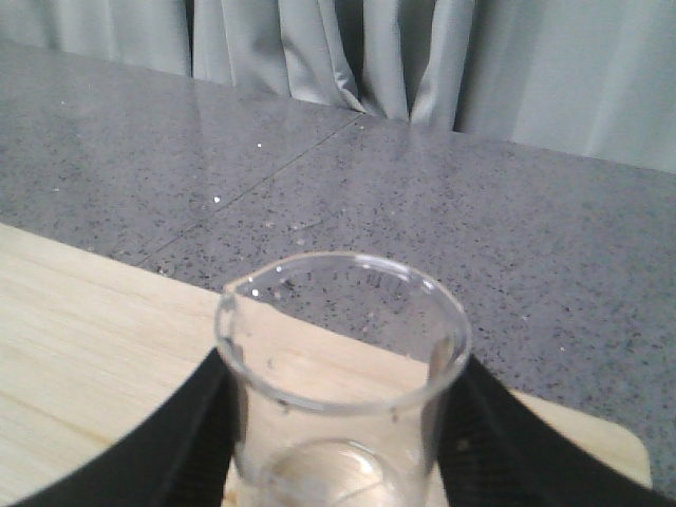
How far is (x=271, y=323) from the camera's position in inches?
4.41

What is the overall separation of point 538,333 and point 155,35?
1.656ft

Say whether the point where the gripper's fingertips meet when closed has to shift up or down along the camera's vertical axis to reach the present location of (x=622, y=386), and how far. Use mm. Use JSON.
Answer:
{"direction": "down", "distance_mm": 23}

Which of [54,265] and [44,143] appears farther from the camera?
[44,143]

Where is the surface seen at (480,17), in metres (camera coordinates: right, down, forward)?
(0.116, -0.190, 0.440)

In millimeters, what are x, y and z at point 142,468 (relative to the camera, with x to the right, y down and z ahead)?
(-27, 30, 70)

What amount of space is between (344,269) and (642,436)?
0.136m

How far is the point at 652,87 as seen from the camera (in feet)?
1.301

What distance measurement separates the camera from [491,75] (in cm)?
46.0

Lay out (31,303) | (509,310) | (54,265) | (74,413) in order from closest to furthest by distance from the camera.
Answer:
(74,413), (31,303), (54,265), (509,310)

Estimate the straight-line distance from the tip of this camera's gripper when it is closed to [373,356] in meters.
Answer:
0.037

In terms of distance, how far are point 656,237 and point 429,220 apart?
0.451 ft

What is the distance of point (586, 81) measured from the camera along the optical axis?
42.4cm

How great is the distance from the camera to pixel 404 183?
1.169 ft

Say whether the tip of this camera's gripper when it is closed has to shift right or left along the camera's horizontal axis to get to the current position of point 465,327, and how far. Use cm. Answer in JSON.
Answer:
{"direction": "right", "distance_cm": 2.2}

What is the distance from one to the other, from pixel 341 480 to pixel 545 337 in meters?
0.156

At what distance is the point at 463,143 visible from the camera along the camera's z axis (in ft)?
1.443

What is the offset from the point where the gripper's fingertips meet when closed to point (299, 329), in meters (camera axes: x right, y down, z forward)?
(-0.010, -0.012, 0.001)

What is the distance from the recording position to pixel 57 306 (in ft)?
0.615

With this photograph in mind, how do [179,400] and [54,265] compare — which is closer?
[179,400]

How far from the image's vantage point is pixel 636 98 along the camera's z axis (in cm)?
40.4

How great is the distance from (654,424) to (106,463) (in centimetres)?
18.5

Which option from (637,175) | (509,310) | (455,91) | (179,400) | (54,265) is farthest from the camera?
(455,91)

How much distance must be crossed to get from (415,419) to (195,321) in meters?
0.119

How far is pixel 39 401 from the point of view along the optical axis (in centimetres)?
15.0

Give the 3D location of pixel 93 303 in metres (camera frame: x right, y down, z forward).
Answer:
(-0.091, 0.022, 0.190)

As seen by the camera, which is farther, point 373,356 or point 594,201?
point 594,201
